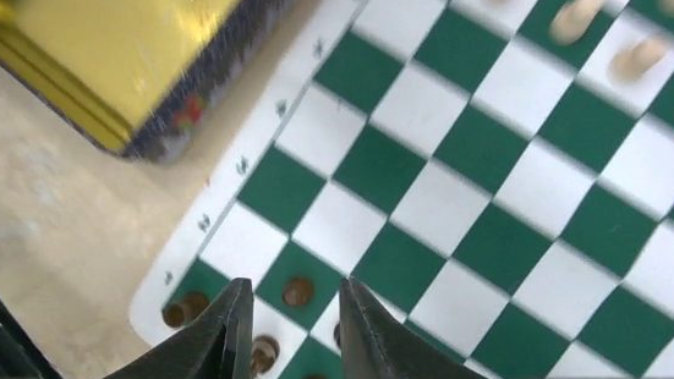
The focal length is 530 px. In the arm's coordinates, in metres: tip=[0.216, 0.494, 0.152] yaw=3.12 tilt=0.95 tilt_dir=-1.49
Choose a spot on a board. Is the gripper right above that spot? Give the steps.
Board: at (563, 231)
Going straight down, the gripper lands at: (335, 275)
Offset right in the picture: about 0.115 m
Offset up in the picture: about 0.021 m
Picture right, in the arm's axes = (cos(yaw), sin(yaw)) = (cos(3.12), sin(3.12)) = (-1.000, 0.022)
Picture up, in the arm's axes = (-sin(yaw), cos(yaw)) = (-0.022, -1.000)
Move = offset right * picture right + offset up * picture up = 0.115 * (-1.000, 0.022) + 0.021 * (-0.022, -1.000) = (-0.115, -0.018) m
Target = tip + move = (0.216, 0.494) + (-0.115, -0.018) = (0.101, 0.476) m
Distance to move = sqrt((-0.115)^2 + (-0.018)^2) = 0.116 m
Lined up (within 0.02 m)? 0.116 >= 0.02, so no
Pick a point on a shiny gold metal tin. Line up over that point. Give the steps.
Shiny gold metal tin: at (116, 15)
Going straight down, the gripper lands at: (335, 275)
Offset right in the picture: about -0.119 m
Offset up in the picture: about 0.143 m
Picture right, in the arm's axes = (cos(yaw), sin(yaw)) = (cos(3.12), sin(3.12)) = (-1.000, 0.022)
Picture up, in the arm's axes = (-sin(yaw), cos(yaw)) = (-0.022, -1.000)
Move = offset right * picture right + offset up * picture up = -0.119 * (-1.000, 0.022) + 0.143 * (-0.022, -1.000) = (0.116, -0.146) m
Target = tip + move = (0.216, 0.494) + (0.116, -0.146) = (0.332, 0.348) m
Distance to move = sqrt(0.116^2 + (-0.146)^2) = 0.186 m
Lined up before the move (within 0.02 m)? 0.186 >= 0.02, so no
